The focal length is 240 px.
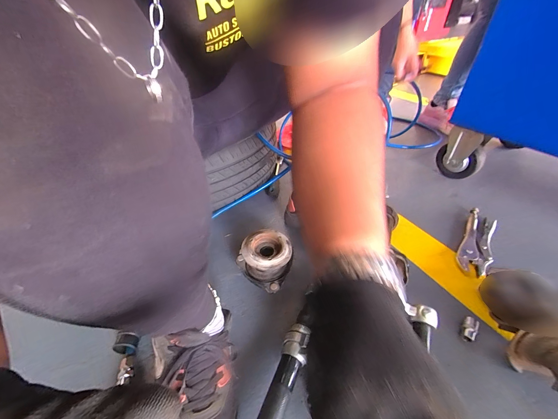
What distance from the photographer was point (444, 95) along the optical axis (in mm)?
1023

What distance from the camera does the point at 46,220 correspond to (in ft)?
0.335

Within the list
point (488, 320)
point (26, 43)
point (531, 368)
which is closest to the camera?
point (26, 43)

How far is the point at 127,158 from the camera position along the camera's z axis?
0.114 metres

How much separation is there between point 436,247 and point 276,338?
431 mm

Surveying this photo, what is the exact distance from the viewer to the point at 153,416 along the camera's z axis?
0.101m

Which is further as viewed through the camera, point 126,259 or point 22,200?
point 126,259

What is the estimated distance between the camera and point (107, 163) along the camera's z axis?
107 millimetres

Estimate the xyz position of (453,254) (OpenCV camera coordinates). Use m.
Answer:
(0.396, 0.103, 0.542)

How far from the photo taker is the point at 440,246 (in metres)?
0.569

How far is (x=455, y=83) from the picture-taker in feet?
3.221

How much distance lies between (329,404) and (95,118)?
0.505 feet

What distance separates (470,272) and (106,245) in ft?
2.102

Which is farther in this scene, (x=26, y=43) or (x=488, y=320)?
(x=488, y=320)

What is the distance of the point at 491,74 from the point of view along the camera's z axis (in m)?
0.514

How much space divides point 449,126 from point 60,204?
123.5cm

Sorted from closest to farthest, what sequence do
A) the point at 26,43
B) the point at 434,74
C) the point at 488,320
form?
the point at 26,43 < the point at 488,320 < the point at 434,74

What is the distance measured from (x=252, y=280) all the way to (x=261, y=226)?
0.206m

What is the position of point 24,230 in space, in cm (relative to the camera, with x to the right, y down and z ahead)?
(-10.7, 0.9, 10.1)

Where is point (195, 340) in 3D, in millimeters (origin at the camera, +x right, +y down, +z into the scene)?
(-113, 177, 324)

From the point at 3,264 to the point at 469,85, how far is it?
0.857m

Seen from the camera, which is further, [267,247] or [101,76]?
[267,247]

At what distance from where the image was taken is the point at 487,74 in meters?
0.529
